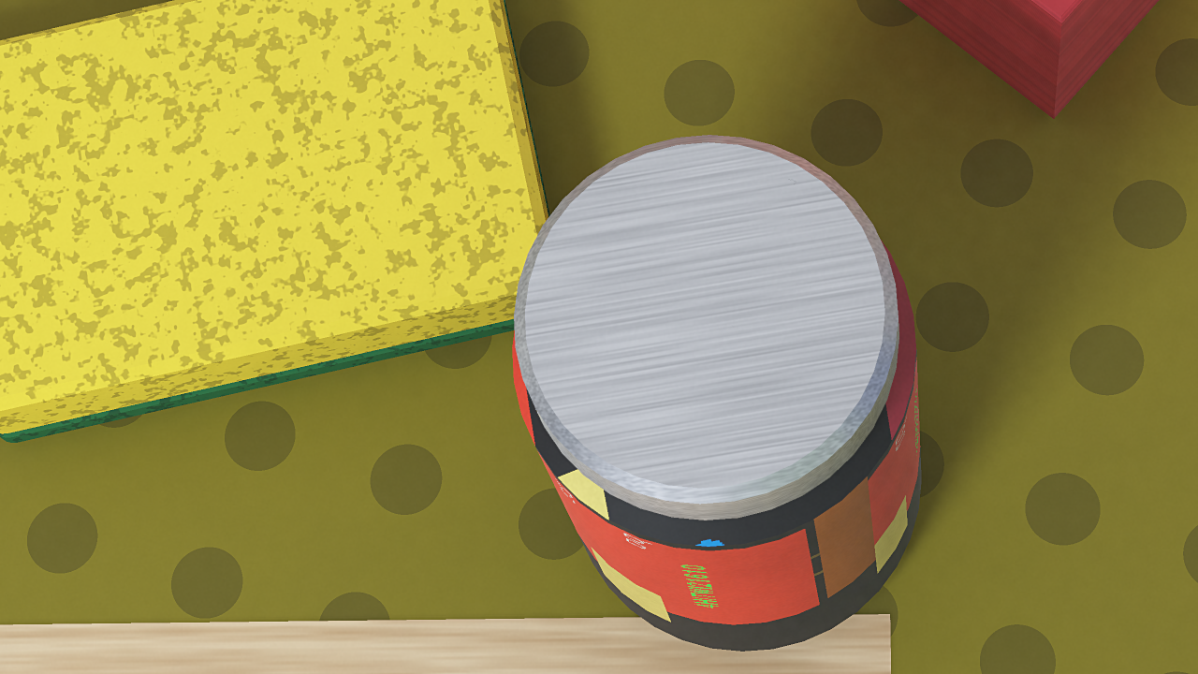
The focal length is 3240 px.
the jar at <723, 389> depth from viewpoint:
50.1 cm
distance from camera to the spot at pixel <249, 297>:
60.8 cm
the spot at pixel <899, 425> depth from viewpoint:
51.7 cm
